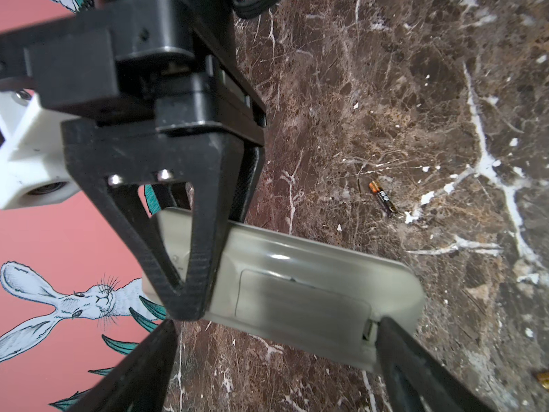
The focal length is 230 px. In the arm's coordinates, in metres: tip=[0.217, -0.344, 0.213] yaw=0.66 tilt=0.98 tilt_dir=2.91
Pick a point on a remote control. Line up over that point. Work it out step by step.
Remote control: pixel (308, 296)
Where the gripper would land: (287, 327)
Offset right in the picture ≈ 0.010 m
Offset up in the picture ≈ 0.013 m
Picture right, in the arm's axes = (cos(yaw), sin(yaw)) = (cos(0.66), sin(0.66)) = (0.790, 0.613)
Picture up, in the arm's axes = (-sin(yaw), cos(yaw)) = (-0.613, 0.790)
Move = offset right × picture right + offset up × picture up = 0.010 × (0.790, 0.613) + 0.013 × (-0.613, 0.790) = (0.000, 0.016) m
Target = tip + move = (0.217, -0.344) + (0.000, 0.016) = (0.217, -0.328) m
Length of the move = √(0.000² + 0.016²) = 0.016 m
Lined up before the move (within 0.02 m)? 0.016 < 0.02, so yes
